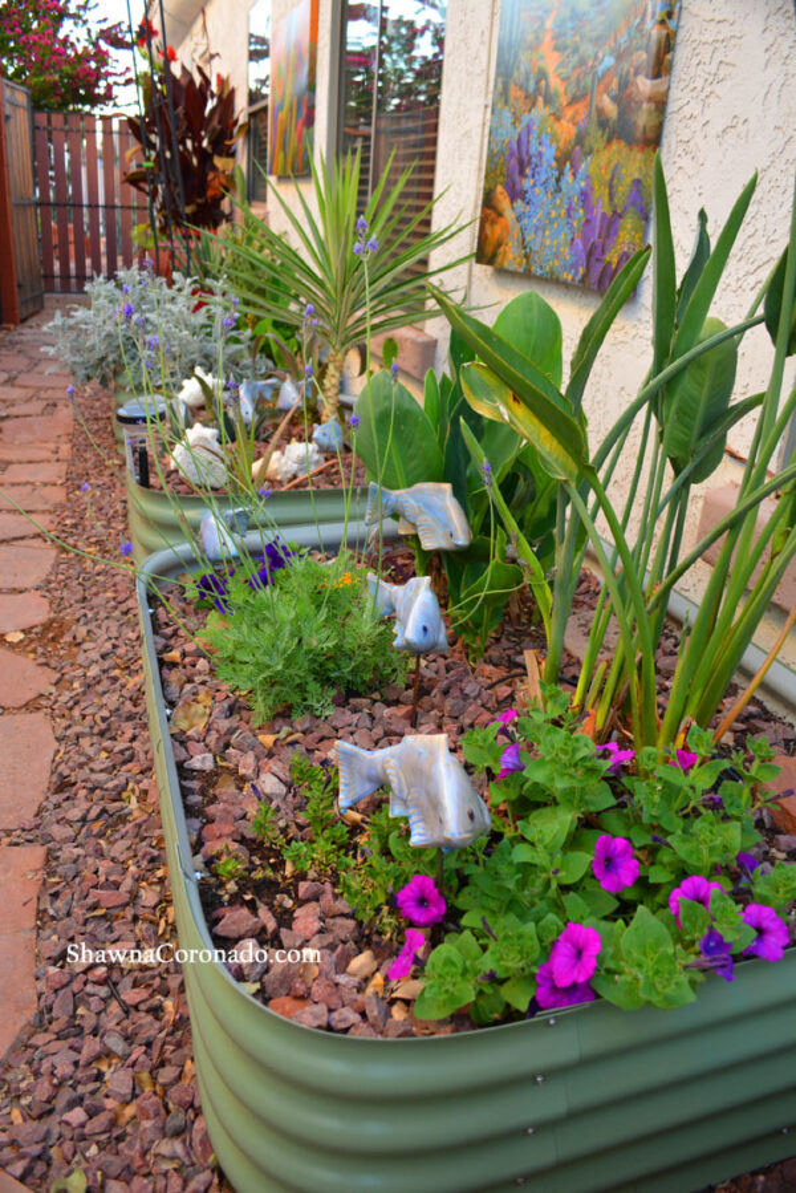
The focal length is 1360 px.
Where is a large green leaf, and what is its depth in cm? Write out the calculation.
Pixel: (526, 393)
Edges: (434, 287), (583, 467)
Size in pixels = sqrt((583 - 434)^2 + (467 - 287)^2) = 234 px
Actual size ≈ 25.1 cm
Distance from the camera = focal length * actual size / size in pixels = 1360 * 25.1 / 234 = 145.9 cm
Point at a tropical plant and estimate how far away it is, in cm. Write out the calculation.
Pixel: (472, 487)
Edges: (454, 333), (480, 652)
Size in pixels = sqrt((480 - 454)^2 + (652 - 333)^2) = 320 px
Actual size ≈ 48.2 cm
Distance from the camera = focal length * actual size / size in pixels = 1360 * 48.2 / 320 = 204.8 cm
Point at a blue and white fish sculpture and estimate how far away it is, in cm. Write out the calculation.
Pixel: (417, 788)
Edges: (336, 747), (490, 826)
Size in pixels = sqrt((490 - 336)^2 + (826 - 747)^2) = 173 px
Actual size ≈ 18.8 cm
Distance from the camera = focal length * actual size / size in pixels = 1360 * 18.8 / 173 = 147.8 cm
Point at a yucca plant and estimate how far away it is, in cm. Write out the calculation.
Pixel: (338, 266)
Edges: (243, 311), (458, 223)
Size in pixels = sqrt((458 - 243)^2 + (311 - 223)^2) = 232 px
Actual size ≈ 52.6 cm
Distance from the camera = focal length * actual size / size in pixels = 1360 * 52.6 / 232 = 308.3 cm
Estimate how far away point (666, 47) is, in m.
2.247
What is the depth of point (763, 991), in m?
1.429
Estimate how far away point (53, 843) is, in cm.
203.8
